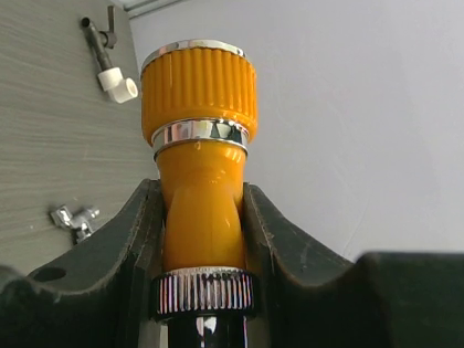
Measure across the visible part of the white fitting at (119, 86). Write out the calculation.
Real span ≈ 6.1 cm
Opposite edges: (106, 70), (130, 99)
Span in the image = √((130 − 106)² + (99 − 70)²) = 38 px
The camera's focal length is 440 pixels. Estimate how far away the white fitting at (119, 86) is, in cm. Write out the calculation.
Depth = focal length × real span ÷ span in the image = 440 × 6.1 ÷ 38 = 70.6 cm
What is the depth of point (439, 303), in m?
0.031
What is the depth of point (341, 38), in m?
0.822
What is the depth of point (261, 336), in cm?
8.1
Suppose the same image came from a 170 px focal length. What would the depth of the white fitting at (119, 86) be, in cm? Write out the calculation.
Depth = focal length × real span ÷ span in the image = 170 × 6.1 ÷ 38 = 27.3 cm
